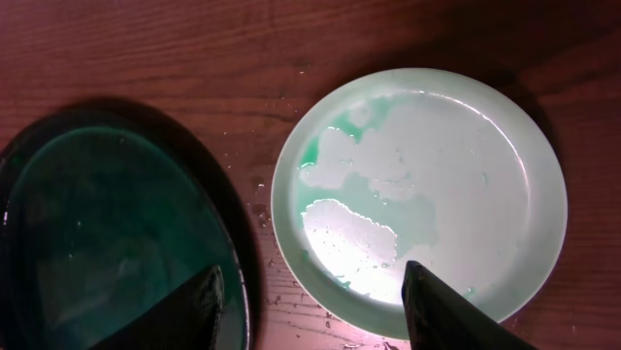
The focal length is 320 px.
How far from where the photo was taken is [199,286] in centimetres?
7.9

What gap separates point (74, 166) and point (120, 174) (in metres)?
0.065

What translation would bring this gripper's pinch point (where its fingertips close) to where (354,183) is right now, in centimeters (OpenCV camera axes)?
(3.5, -2.8, 14.0)

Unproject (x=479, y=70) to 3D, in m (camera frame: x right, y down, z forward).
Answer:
(0.116, -0.070, 0.211)

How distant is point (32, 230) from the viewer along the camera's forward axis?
1.183 feet

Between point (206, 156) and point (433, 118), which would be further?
point (206, 156)

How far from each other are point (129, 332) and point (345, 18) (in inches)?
9.25

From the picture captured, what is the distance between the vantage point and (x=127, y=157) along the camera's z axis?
30.5 cm

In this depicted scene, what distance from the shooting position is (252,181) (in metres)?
0.272

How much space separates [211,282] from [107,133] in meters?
0.292

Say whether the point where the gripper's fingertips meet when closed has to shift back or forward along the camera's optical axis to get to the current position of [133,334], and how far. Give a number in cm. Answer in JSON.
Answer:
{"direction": "back", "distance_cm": 3.3}

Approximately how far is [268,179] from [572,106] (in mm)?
218

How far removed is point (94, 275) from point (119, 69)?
0.220m

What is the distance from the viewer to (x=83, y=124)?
31.1 centimetres

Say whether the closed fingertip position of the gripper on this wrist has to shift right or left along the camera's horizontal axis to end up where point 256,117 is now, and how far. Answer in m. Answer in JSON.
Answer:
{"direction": "left", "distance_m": 0.043}

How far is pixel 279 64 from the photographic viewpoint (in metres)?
0.253

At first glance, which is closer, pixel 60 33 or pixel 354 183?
pixel 354 183

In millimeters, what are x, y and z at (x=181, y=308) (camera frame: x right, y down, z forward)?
(-28, 30, 69)

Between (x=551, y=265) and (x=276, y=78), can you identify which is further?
(x=276, y=78)

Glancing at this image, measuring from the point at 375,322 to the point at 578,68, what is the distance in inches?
8.49

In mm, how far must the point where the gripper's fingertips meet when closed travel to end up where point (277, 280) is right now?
191

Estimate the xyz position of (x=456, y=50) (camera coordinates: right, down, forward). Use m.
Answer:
(0.102, -0.084, 0.214)

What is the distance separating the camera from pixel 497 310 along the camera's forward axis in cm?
20.8

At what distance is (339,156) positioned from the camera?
9.17 inches

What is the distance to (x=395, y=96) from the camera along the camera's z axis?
8.30 inches
